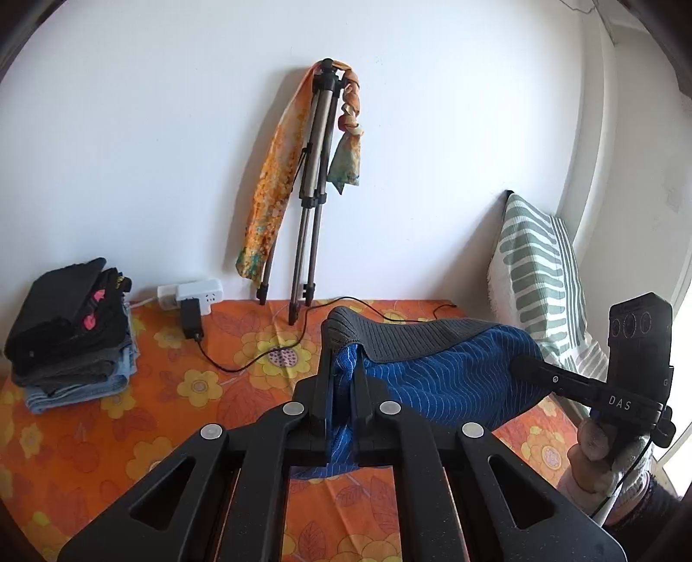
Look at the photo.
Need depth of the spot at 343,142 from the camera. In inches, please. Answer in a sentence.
The range from the camera to the spot at 343,142 is 16.3 inches.
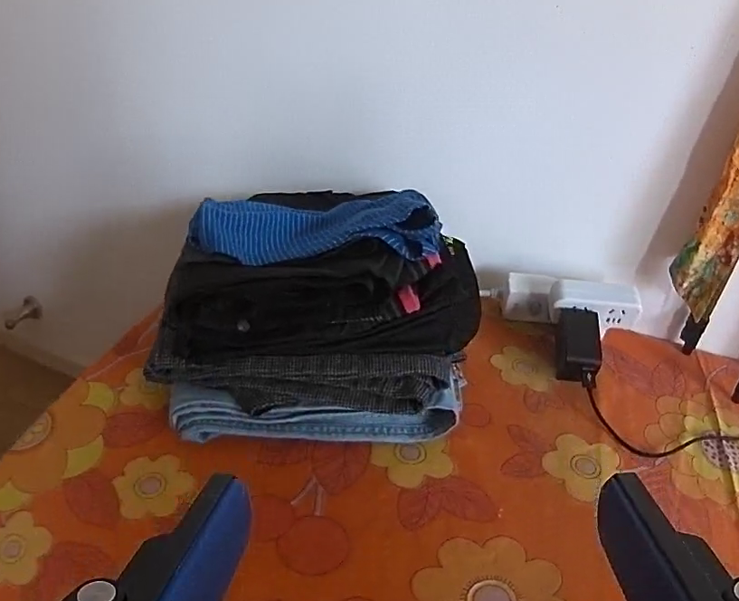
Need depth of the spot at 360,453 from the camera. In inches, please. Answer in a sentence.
The range from the camera to the spot at 360,453 is 16.8 inches.
